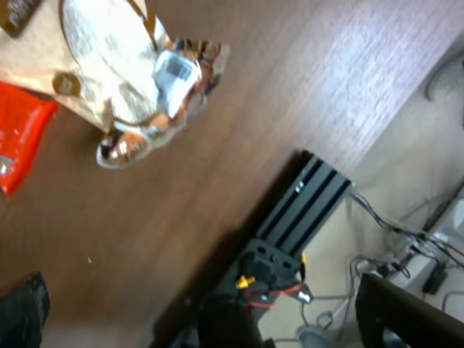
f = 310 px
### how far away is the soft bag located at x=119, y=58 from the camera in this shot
26.9 centimetres

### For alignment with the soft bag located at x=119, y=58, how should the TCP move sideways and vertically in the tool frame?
7.4 centimetres left, 5.0 centimetres up

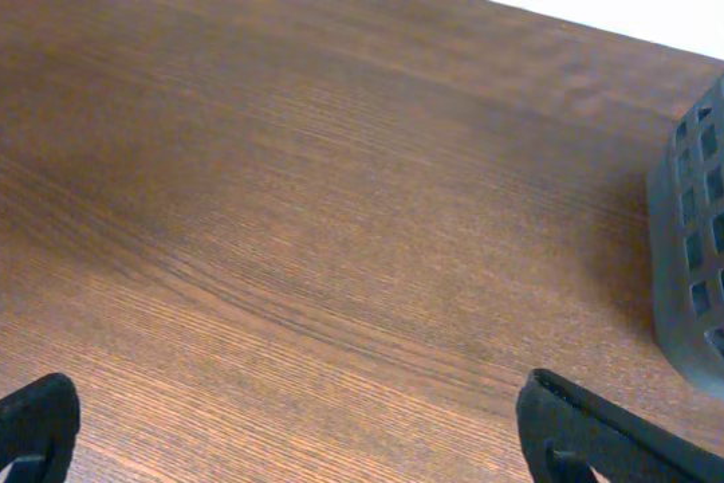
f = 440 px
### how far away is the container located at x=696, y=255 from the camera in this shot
27.4 centimetres

